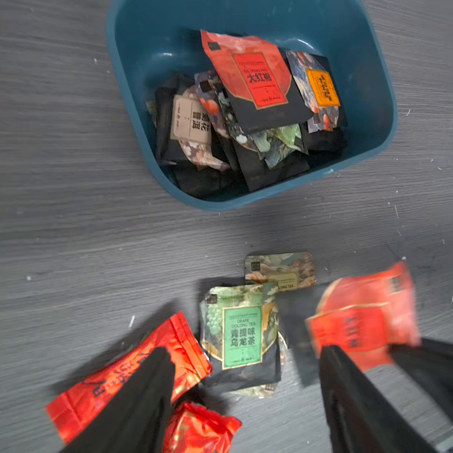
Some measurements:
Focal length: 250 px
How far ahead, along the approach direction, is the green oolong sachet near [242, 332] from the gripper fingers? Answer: 100 mm.
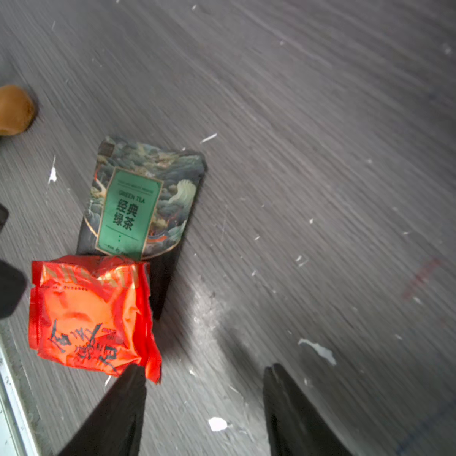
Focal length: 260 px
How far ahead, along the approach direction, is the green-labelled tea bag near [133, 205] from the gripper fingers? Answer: 70 mm.
